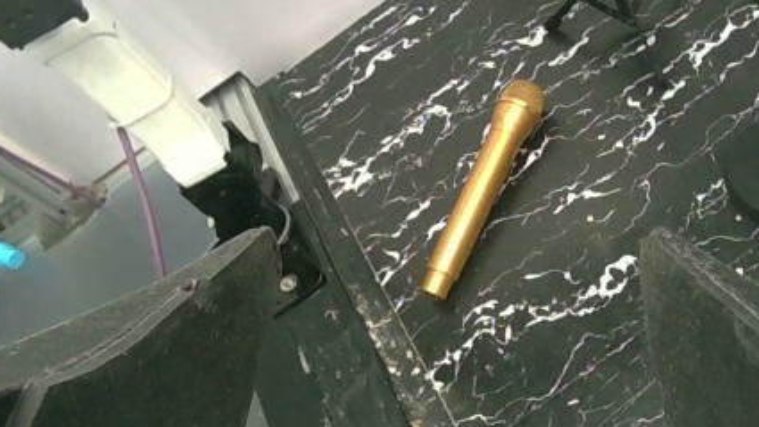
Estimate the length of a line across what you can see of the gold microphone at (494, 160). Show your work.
True span ≈ 23.2 cm
Edges: (428, 293), (534, 82)
Apparent span = √((534 - 428)² + (293 - 82)²) = 236 px
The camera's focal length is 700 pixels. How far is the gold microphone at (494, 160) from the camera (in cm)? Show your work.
Depth = focal length × true span / apparent span = 700 × 23.2 / 236 = 68.8 cm
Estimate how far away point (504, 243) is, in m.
0.653
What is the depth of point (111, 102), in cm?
57.8
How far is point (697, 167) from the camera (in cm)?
61.9
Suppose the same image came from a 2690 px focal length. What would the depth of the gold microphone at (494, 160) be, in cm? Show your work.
Depth = focal length × true span / apparent span = 2690 × 23.2 / 236 = 264.4 cm
